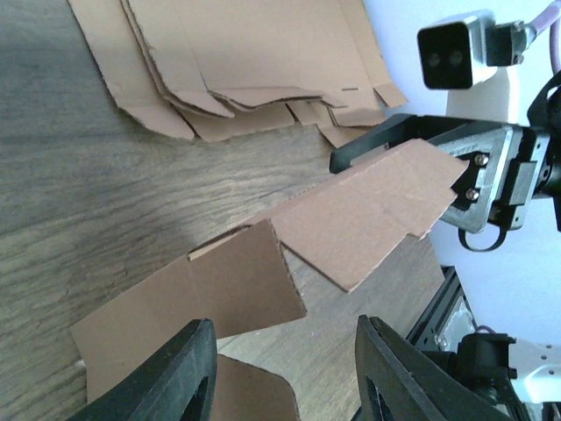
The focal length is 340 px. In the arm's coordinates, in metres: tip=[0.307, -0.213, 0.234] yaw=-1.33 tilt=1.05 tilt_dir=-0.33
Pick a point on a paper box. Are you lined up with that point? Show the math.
Paper box: pixel (347, 223)
Going straight down, the gripper lands at: (120, 346)
Error right in the picture ~ 0.011 m
Error up in the picture ~ 0.032 m
Picture right, in the arm's axes = (cos(yaw), sin(yaw)) = (cos(-1.33), sin(-1.33)) = (0.238, -0.971)
Picture up, in the arm's axes = (-sin(yaw), cos(yaw)) = (0.971, 0.238)
Move = error right * picture right + error up * picture up = 0.011 * (0.238, -0.971) + 0.032 * (0.971, 0.238) = (0.034, -0.003) m
New position = tip + move = (0.307, -0.213) + (0.034, -0.003) = (0.341, -0.216) m
Length of the move = sqrt(0.034**2 + (-0.003)**2) = 0.034 m
Lined up (within 0.02 m)? 0.034 >= 0.02, so no
